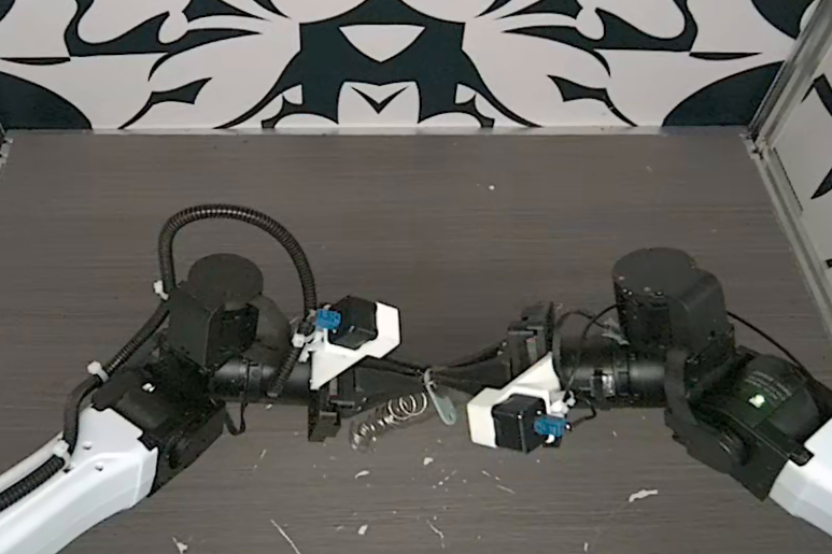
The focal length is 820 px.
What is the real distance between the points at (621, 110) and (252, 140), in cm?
56.8
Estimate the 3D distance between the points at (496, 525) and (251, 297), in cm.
45.0
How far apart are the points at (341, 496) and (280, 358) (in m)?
0.347
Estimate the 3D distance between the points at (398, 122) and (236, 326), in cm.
70.8
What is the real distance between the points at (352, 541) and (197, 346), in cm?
38.1
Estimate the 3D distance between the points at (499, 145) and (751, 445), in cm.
78.1
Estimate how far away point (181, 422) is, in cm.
58.3
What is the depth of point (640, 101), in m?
1.239
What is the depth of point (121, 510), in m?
0.560
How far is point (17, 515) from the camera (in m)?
0.486
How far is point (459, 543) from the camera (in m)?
0.856
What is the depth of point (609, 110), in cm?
125.4
